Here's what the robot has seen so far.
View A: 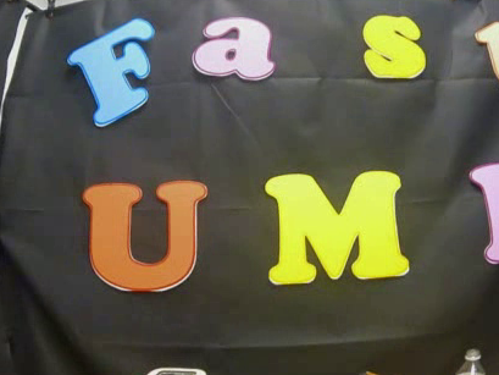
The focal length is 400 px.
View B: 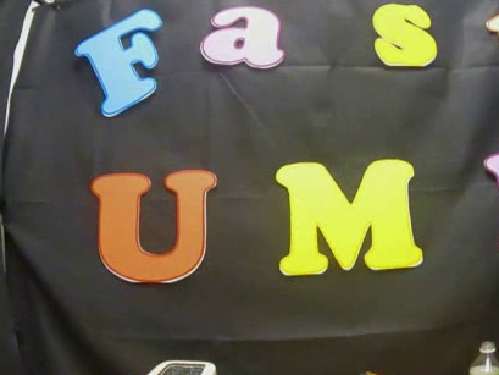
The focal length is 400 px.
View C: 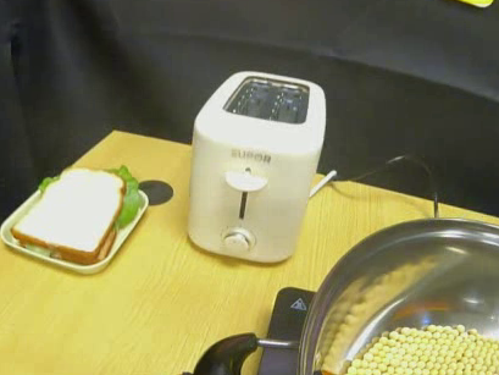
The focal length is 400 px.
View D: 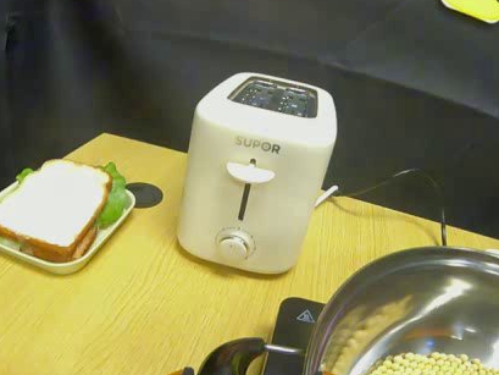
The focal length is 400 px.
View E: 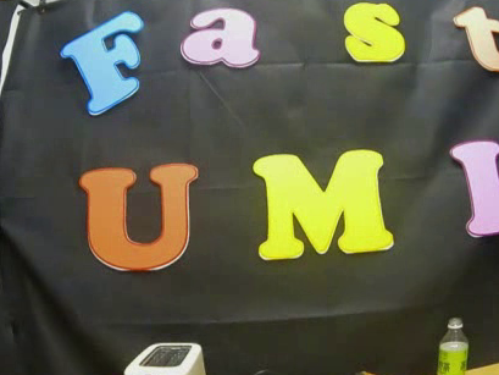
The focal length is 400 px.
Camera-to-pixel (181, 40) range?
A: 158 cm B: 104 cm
B
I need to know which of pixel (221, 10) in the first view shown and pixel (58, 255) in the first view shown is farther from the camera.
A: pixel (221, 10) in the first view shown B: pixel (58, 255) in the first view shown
A
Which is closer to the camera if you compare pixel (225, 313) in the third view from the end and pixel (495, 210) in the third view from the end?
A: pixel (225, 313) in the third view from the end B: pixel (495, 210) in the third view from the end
A
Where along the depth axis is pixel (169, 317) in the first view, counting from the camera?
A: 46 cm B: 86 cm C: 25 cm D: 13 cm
B
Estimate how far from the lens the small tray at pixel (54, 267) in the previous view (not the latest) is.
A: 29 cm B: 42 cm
A
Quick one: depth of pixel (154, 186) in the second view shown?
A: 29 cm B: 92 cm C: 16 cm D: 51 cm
B
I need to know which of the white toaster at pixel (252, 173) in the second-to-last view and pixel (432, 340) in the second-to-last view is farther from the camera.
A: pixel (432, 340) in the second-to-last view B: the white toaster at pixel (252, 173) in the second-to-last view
B
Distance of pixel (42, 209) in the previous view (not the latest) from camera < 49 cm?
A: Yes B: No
A
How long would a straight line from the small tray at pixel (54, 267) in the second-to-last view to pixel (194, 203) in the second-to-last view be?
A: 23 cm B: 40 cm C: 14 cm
C
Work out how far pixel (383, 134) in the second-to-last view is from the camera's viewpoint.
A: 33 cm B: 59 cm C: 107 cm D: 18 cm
B
